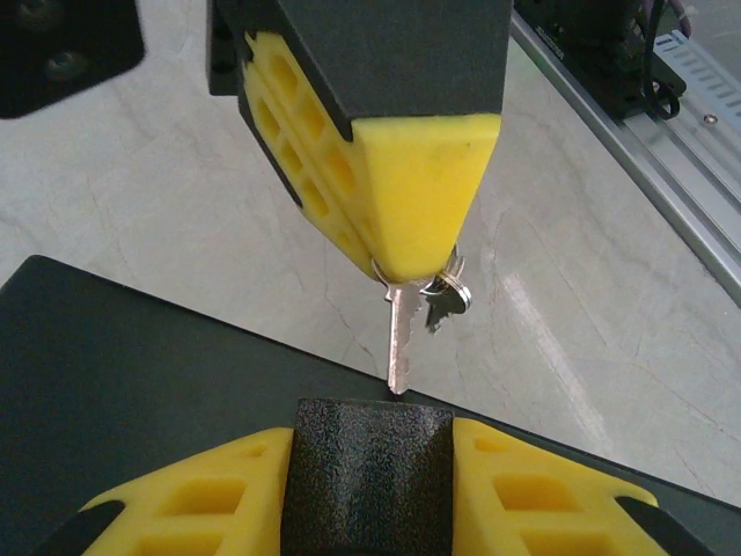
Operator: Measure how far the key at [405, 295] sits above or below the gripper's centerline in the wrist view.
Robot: It's 0.9in up.
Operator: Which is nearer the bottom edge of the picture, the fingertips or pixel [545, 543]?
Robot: Pixel [545, 543] is closer to the bottom edge than the fingertips.
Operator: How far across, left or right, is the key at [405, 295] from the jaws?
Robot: Close to 0.4in to the right.
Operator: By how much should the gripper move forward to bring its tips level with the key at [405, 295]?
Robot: 1.0in forward.
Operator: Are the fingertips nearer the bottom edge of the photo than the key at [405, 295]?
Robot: Yes.
